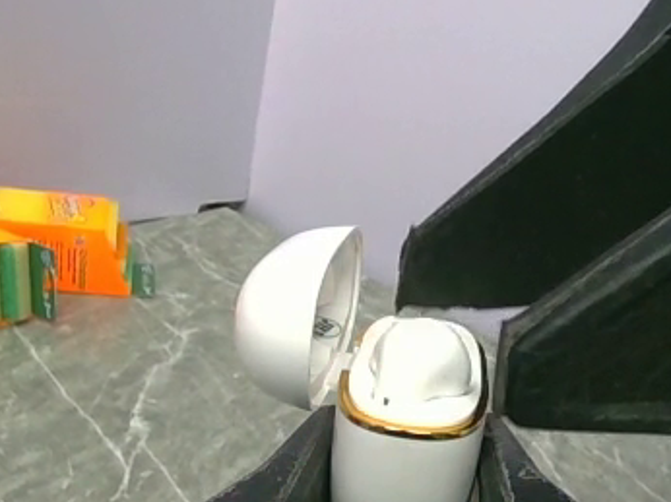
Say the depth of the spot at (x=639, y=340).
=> About 9.6 cm.
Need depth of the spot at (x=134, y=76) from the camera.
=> About 84.5 cm.
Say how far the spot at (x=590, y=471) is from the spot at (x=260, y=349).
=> About 55.3 cm.
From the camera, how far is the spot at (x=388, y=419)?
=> About 10.3 cm.
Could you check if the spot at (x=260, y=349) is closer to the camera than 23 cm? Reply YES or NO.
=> YES.
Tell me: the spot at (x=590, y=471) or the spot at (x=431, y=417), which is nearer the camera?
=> The spot at (x=431, y=417).
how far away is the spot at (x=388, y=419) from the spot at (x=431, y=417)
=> About 0.6 cm.
